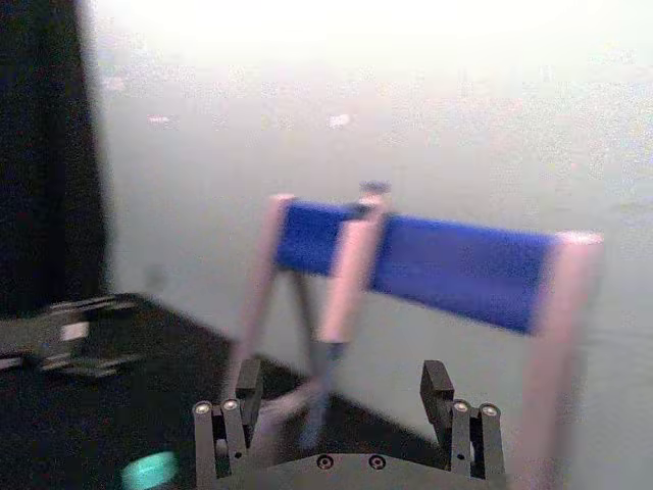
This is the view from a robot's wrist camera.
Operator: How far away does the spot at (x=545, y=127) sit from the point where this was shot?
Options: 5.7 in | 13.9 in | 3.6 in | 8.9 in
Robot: 13.9 in
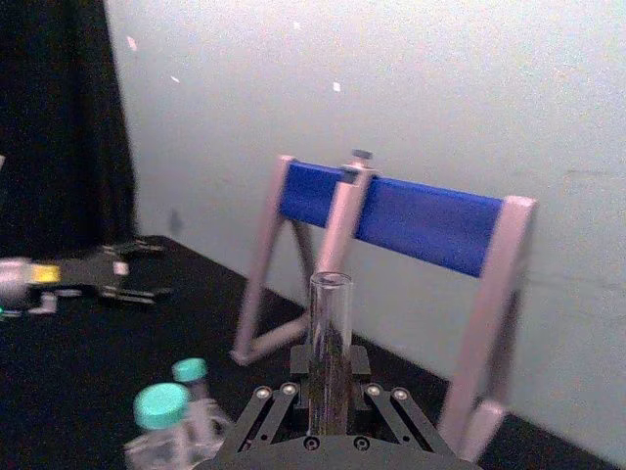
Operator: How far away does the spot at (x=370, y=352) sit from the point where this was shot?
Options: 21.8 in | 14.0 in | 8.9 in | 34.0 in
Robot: 21.8 in
